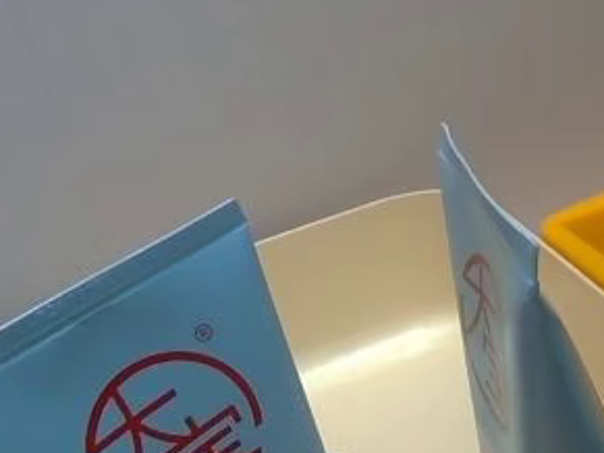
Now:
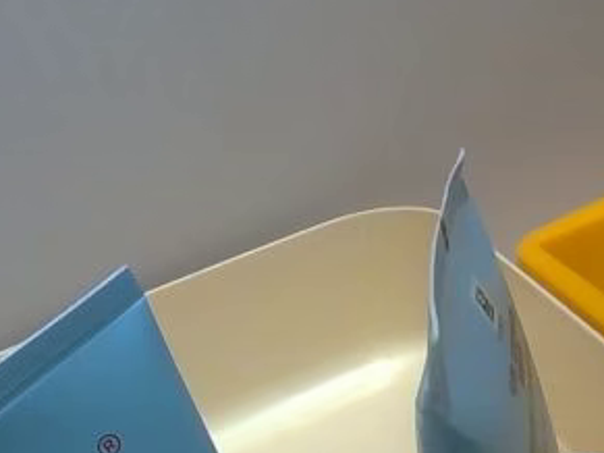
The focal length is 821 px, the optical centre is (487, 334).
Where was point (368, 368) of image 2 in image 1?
[403, 338]
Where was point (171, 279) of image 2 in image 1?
hidden
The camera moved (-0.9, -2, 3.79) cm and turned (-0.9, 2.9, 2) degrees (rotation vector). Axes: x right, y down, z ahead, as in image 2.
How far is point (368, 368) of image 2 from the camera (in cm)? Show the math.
Match in image 1: (403, 338)
Lens distortion: small
With the camera's turn undone = (403, 338) rotated by (0.9, -2.9, -2) degrees = (361, 329)
Disparity in y = 329 - 368 = -39 px
Pixels from centre = 329 - 334 = -5 px
Depth = (focal length · move down - pixels from centre · move ahead) / disparity = (821 · (-2) - (-5) · 3.79) / (-39) = (-1642 - (-18.95)) / (-39) = -1623.05 / (-39) = 41.6 cm
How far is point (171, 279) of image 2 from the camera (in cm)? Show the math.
Match in image 1: hidden, so can't triangulate
Depth ≈ 37.9 cm
